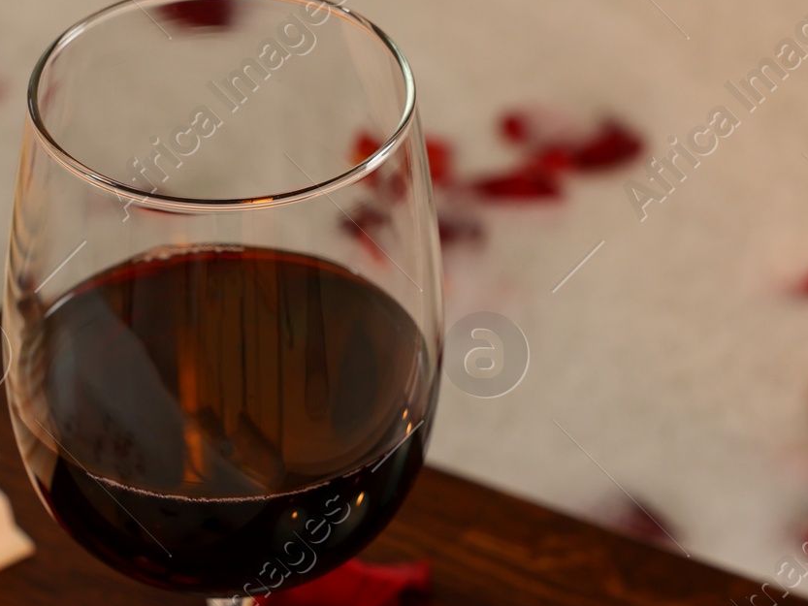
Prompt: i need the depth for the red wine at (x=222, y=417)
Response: 27.9 inches

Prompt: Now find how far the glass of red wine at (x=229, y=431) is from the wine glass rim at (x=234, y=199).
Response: 1.9 inches

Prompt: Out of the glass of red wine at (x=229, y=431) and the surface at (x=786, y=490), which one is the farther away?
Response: the surface at (x=786, y=490)

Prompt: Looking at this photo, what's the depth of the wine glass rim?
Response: 27.1 inches

